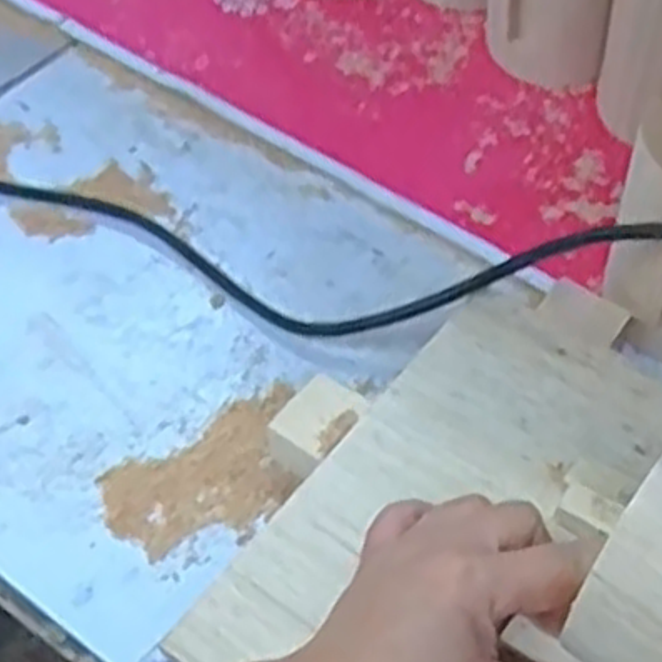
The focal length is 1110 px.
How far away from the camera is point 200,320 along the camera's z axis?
20.83 inches

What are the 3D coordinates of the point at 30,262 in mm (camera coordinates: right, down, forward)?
(-146, -33, 558)

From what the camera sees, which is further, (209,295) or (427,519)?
(209,295)

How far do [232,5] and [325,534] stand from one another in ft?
1.26

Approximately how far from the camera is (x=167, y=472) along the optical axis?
1.554 ft

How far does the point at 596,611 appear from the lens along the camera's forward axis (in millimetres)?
319

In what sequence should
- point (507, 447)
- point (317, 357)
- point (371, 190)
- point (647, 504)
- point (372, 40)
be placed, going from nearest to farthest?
point (647, 504)
point (507, 447)
point (317, 357)
point (371, 190)
point (372, 40)

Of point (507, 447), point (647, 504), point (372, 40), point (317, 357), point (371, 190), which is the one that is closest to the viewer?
point (647, 504)

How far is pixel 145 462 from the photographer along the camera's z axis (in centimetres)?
47.9

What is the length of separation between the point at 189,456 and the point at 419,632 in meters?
0.18

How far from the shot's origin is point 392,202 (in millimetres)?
573

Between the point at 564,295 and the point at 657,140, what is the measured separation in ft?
0.26

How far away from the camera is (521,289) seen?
19.28 inches

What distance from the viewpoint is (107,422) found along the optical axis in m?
0.49

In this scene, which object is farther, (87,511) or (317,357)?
(317,357)

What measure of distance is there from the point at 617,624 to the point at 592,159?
0.33m

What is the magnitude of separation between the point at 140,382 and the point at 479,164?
0.705 feet

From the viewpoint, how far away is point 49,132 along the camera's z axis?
624 mm

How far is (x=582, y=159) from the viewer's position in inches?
23.23

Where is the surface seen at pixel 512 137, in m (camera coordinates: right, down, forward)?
(0.098, -0.103, 0.601)

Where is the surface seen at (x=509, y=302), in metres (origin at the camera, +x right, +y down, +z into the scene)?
(0.078, -0.012, 0.485)

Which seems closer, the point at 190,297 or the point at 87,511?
the point at 87,511

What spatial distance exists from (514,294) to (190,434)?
155mm
